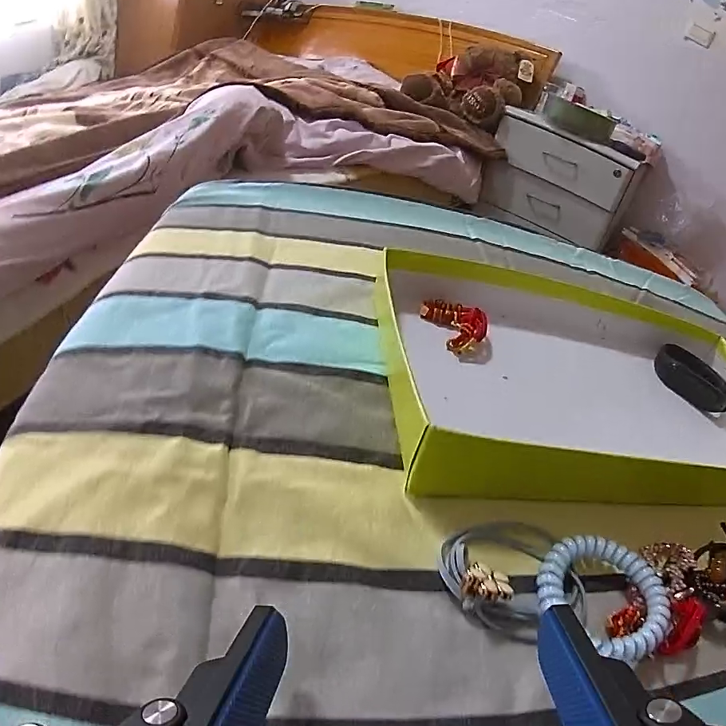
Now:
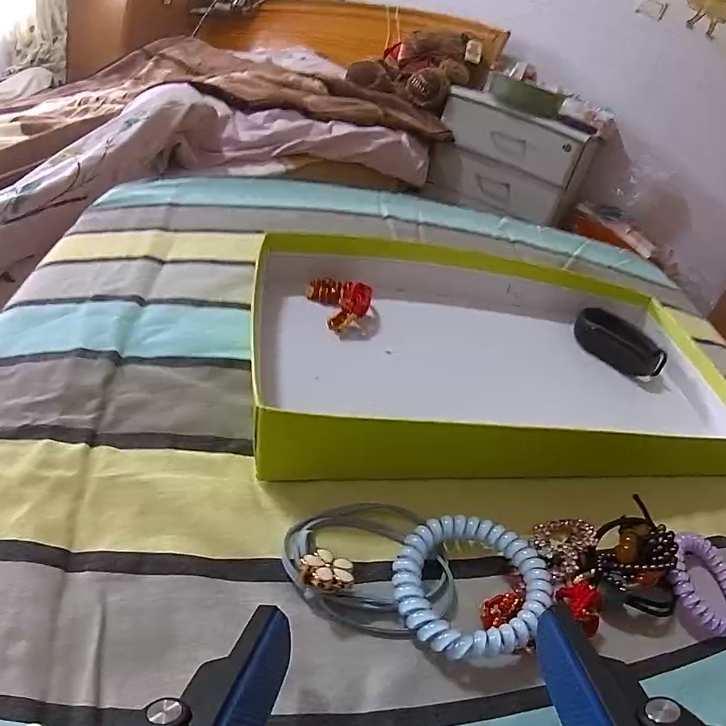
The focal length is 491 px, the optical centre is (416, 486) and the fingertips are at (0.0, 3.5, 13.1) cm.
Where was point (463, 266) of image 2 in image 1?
[563, 298]
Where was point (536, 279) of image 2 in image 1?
[624, 315]
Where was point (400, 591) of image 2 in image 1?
[546, 603]
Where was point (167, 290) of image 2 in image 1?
[280, 295]
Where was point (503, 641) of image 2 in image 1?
[626, 650]
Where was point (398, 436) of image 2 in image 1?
[530, 459]
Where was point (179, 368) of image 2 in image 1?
[308, 375]
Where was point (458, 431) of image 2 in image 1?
[576, 457]
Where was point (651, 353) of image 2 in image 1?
[723, 391]
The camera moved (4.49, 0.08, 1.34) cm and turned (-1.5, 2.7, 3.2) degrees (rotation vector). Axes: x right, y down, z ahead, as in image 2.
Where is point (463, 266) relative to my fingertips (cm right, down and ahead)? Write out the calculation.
In image 1: (563, 298)
Lens distortion: too large to triangulate
Estimated depth ≈ 28.1 cm
Right of the camera ≈ 3.0 cm
Down from the camera ≈ -13.6 cm
From the fingertips = (right, down, depth) − fingertips = (3.0, -13.6, 28.1) − (0.0, 3.5, 13.1) = (3.0, -17.1, 15.0) cm
Between the fingers? no
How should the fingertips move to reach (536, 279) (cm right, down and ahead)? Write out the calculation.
In image 1: (624, 315)
Lens distortion: too large to triangulate
Estimated depth ≈ 29.9 cm
Right of the camera ≈ 8.0 cm
Down from the camera ≈ -13.7 cm
From the fingertips = (right, down, depth) − fingertips = (8.0, -13.7, 29.9) − (0.0, 3.5, 13.1) = (8.0, -17.2, 16.8) cm
Between the fingers? no
